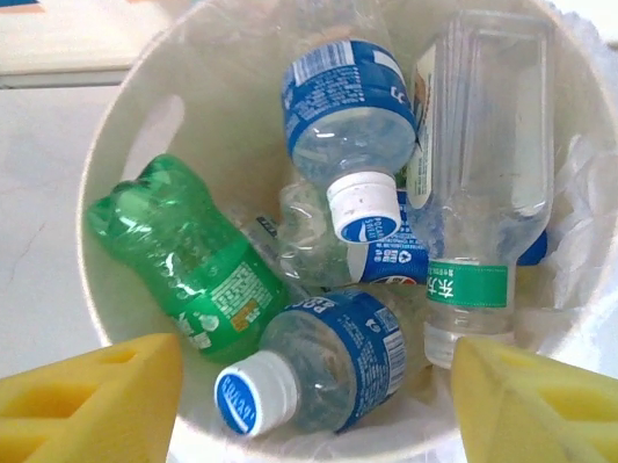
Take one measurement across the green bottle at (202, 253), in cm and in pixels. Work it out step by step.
Actual size ≈ 5.4 cm
Edges: (152, 294), (235, 228)
Size in the image = √((235 - 152)² + (294 - 228)²) = 106 px
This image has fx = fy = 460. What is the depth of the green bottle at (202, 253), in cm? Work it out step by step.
Distance = focal length · actual size / size in the image = 460 · 5.4 / 106 = 23.4 cm
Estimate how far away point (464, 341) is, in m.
0.089
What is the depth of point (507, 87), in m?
0.209
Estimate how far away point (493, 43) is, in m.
0.213
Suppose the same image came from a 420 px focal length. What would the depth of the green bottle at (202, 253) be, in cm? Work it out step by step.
Distance = focal length · actual size / size in the image = 420 · 5.4 / 106 = 21.4 cm
